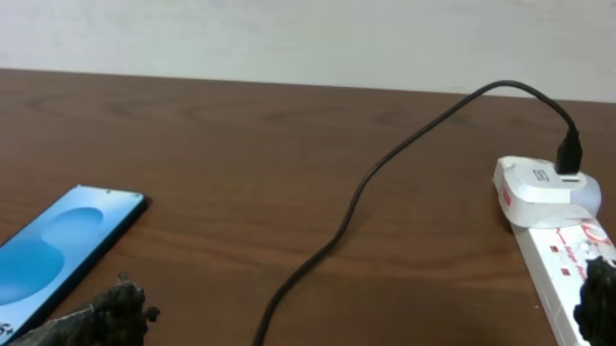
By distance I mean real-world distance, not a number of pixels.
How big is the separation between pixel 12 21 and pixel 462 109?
630 mm

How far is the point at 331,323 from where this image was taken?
11.32 inches

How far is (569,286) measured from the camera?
0.888 feet

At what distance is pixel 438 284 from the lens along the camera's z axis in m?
0.31

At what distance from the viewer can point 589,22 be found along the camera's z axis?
500 millimetres

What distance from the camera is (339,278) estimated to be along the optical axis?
31.8 cm

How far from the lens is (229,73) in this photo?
0.62 metres

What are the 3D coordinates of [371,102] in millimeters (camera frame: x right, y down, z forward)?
(83, -91, 563)

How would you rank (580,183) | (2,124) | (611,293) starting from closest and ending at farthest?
1. (611,293)
2. (580,183)
3. (2,124)

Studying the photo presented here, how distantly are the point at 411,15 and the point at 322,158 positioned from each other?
229 mm

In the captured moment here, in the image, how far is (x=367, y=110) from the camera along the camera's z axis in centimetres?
54.4

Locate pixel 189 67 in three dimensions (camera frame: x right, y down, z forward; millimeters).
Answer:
(-165, -149, 630)

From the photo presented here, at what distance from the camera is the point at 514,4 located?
0.51 meters

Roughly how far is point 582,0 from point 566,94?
0.12 m

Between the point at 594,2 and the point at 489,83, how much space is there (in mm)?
153

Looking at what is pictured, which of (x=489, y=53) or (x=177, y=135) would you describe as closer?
(x=177, y=135)

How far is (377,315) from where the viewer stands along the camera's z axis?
0.29 meters

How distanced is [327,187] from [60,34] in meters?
0.48

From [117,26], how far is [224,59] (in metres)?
0.15

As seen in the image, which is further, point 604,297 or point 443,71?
point 443,71

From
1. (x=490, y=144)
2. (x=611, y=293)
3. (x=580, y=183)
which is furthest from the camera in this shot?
(x=490, y=144)

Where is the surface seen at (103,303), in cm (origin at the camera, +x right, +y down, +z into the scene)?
(-3.8, 2.5, 8.8)

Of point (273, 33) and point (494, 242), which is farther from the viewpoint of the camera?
point (273, 33)
